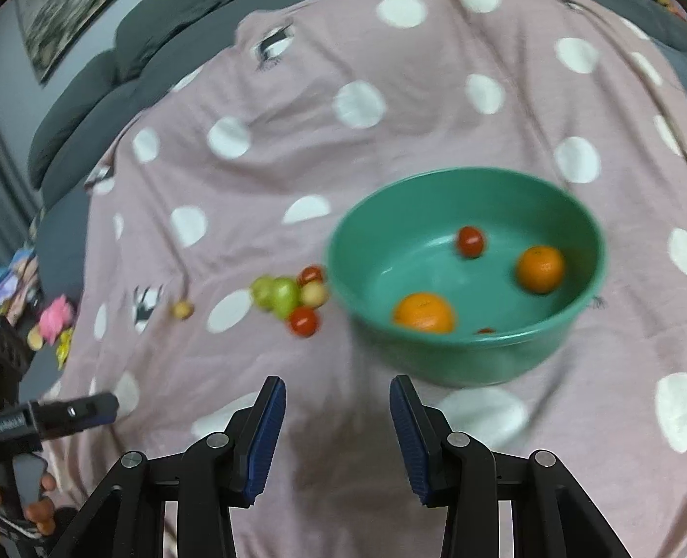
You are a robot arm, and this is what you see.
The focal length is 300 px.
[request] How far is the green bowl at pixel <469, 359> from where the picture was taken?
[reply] 14.5 centimeters
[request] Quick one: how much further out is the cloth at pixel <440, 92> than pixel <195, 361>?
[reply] 5.9 centimeters
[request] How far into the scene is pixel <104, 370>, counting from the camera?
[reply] 32.7 centimeters
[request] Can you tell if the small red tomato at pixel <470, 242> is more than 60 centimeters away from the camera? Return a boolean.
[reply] False
